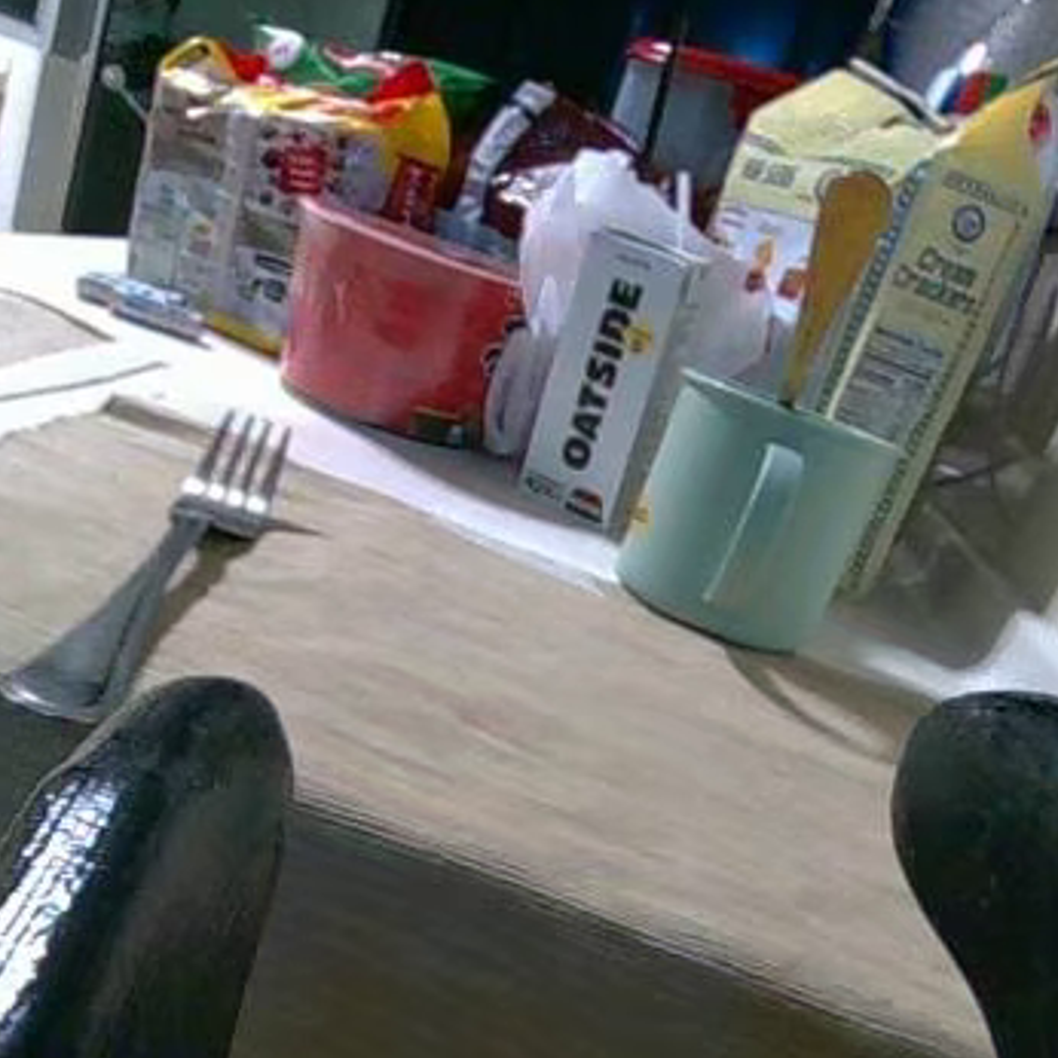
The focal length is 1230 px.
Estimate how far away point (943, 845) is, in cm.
9.7
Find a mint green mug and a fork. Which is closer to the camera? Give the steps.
Mint green mug: pixel (762, 490), depth ≈ 39.1 cm
Fork: pixel (84, 674), depth ≈ 26.0 cm
Compare the depths: 26.0 < 39.1
Answer: fork
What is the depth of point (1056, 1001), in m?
0.080
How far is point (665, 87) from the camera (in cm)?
69.9
